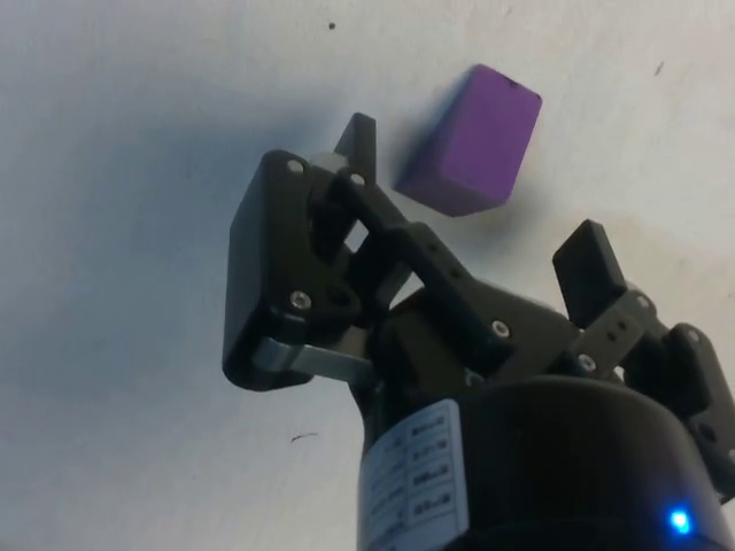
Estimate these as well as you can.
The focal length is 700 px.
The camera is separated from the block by twenty-four centimetres.
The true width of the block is four centimetres.
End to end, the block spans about six centimetres.
